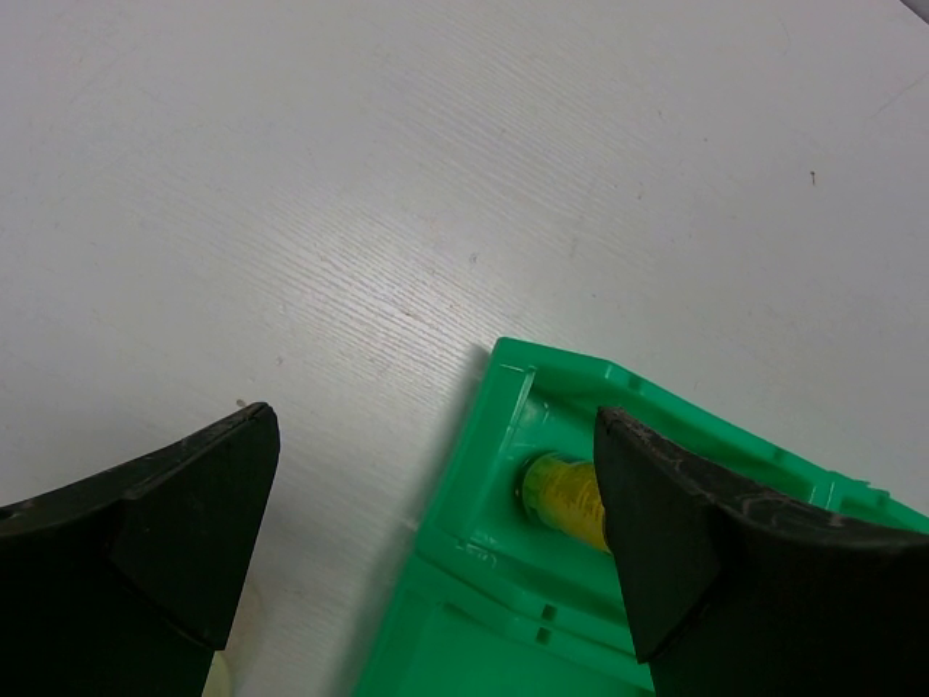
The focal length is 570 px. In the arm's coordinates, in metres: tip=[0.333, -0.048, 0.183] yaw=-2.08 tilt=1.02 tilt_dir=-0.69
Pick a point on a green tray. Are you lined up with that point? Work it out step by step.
Green tray: pixel (495, 580)
Going straight down, the gripper lands at: (358, 417)
Gap right in the picture ~ 0.057 m
Gap up in the picture ~ -0.074 m
Picture right, in the arm's axes = (cos(yaw), sin(yaw)) = (cos(-2.08), sin(-2.08)) = (-0.487, -0.873)
Picture up, in the arm's axes = (-sin(yaw), cos(yaw)) = (0.873, -0.487)
Move = gap right * picture right + gap up * picture up = 0.057 * (-0.487, -0.873) + (-0.074) * (0.873, -0.487) = (-0.092, -0.014) m
Goal = tip + move = (0.333, -0.048) + (-0.092, -0.014) = (0.241, -0.062) m
Length of the move = sqrt((-0.092)**2 + (-0.014)**2) = 0.093 m
Lined up (within 0.02 m)? 0.093 >= 0.02, so no
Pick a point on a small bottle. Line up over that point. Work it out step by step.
Small bottle: pixel (556, 490)
Going straight down, the gripper lands at: (358, 417)
Gap right in the picture ~ 0.092 m
Gap up in the picture ~ -0.035 m
Picture right, in the arm's axes = (cos(yaw), sin(yaw)) = (cos(-2.08), sin(-2.08)) = (-0.487, -0.873)
Picture up, in the arm's axes = (-sin(yaw), cos(yaw)) = (0.873, -0.487)
Move = gap right * picture right + gap up * picture up = 0.092 * (-0.487, -0.873) + (-0.035) * (0.873, -0.487) = (-0.075, -0.063) m
Goal = tip + move = (0.333, -0.048) + (-0.075, -0.063) = (0.258, -0.111) m
Length of the move = sqrt((-0.075)**2 + (-0.063)**2) = 0.098 m
Lined up to begin with (within 0.02 m)? 0.098 >= 0.02, so no
